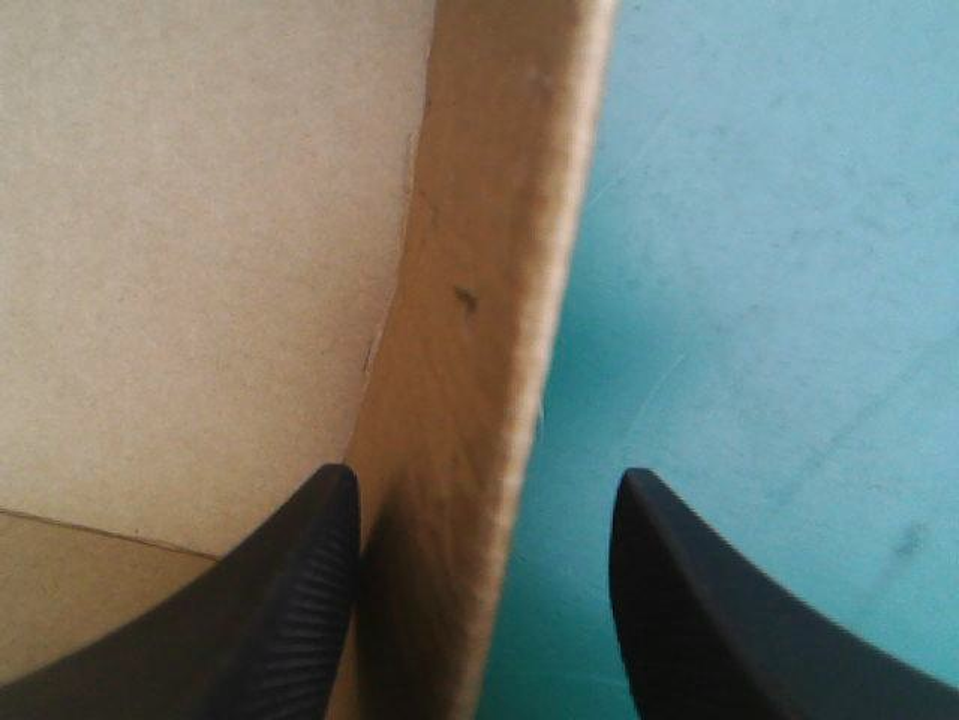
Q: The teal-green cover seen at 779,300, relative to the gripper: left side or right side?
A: right
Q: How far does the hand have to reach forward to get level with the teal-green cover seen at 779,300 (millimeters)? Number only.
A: 56
